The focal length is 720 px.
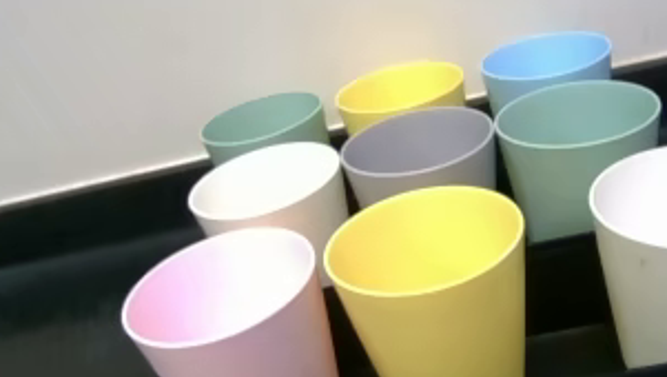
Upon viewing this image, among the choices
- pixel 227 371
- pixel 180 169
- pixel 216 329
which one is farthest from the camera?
pixel 180 169

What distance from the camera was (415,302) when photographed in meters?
0.244

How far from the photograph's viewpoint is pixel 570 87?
1.272ft

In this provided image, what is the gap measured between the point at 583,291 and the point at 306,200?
135mm

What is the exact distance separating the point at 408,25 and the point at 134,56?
190 mm

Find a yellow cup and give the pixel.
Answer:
(428, 289)

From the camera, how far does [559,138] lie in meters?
0.391

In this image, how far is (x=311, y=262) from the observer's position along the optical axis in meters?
0.276

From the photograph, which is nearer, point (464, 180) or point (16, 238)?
point (464, 180)

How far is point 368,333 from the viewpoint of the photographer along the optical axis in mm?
266

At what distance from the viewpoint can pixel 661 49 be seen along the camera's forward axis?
19.64 inches

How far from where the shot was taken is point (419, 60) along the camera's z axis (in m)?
0.512

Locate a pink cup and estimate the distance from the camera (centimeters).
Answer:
(240, 333), 24.7 centimeters

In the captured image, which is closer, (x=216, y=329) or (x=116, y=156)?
(x=216, y=329)

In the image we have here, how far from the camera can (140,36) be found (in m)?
0.516

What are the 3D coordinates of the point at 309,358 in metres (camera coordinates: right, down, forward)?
(-0.009, 0.064, 0.268)

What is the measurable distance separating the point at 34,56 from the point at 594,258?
40.1 centimetres

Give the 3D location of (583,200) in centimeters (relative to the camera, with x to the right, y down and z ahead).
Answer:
(11.9, 0.6, 33.3)

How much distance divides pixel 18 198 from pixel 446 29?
0.338 m
